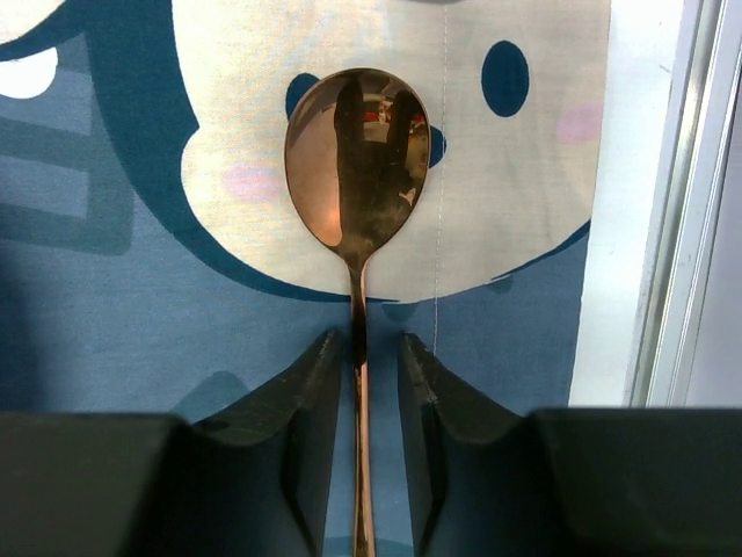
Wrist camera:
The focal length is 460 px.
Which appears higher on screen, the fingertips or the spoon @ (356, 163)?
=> The spoon @ (356, 163)
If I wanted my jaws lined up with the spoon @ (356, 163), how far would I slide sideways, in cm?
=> Left: 0.3 centimetres
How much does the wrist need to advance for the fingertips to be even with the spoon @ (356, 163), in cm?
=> 1.8 centimetres
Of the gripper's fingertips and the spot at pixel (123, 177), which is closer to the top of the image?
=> The spot at pixel (123, 177)
